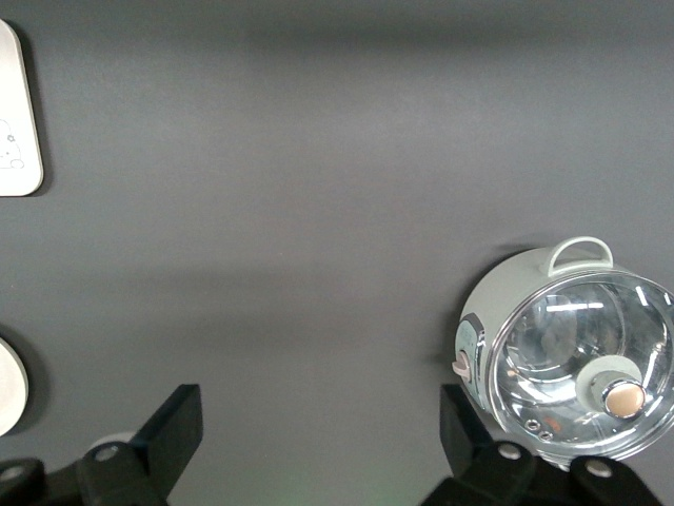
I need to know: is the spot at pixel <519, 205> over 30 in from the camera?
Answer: No
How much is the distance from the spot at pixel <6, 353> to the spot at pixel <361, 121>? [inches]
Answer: 23.8
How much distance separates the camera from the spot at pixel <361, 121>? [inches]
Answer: 20.9
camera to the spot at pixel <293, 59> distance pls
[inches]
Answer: 20.3
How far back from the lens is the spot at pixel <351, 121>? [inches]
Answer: 20.9
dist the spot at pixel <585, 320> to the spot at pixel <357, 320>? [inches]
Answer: 11.9
